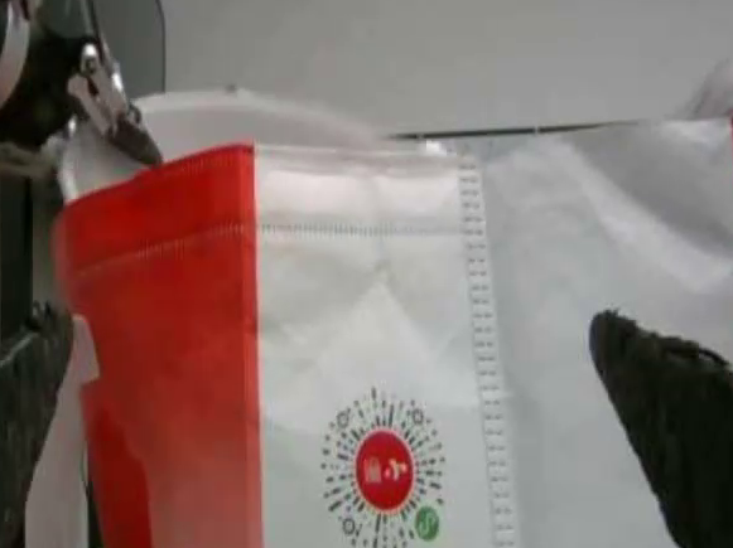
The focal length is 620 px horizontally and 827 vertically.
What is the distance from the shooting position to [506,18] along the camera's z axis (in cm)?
217.5

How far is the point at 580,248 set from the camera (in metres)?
0.258

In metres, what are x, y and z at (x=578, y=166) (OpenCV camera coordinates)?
(0.084, -0.032, 0.263)

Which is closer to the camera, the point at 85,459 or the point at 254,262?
the point at 254,262

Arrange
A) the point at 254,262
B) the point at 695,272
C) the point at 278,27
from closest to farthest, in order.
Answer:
the point at 254,262
the point at 695,272
the point at 278,27

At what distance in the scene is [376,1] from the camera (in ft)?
7.032

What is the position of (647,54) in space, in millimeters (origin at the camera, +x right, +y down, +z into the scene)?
(900, -532, 2177)

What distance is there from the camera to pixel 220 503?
217 millimetres

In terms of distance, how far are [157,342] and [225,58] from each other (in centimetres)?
194.8

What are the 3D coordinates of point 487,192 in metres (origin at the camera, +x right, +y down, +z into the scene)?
(0.049, -0.025, 0.266)

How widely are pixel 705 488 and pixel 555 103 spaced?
2219 millimetres

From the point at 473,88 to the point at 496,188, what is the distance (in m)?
1.975

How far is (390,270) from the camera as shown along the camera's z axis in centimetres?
24.8

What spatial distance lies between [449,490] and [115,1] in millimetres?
1105

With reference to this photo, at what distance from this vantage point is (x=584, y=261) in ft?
0.843

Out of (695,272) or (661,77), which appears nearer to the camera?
(695,272)

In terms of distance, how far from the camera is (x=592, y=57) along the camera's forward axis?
2.168m

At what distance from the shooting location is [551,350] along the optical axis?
0.823ft

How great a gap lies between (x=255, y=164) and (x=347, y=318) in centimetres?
5.7

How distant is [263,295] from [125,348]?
2.68 inches

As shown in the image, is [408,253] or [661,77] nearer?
[408,253]

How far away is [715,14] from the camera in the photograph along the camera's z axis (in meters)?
2.196

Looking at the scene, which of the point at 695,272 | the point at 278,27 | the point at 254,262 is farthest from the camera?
the point at 278,27
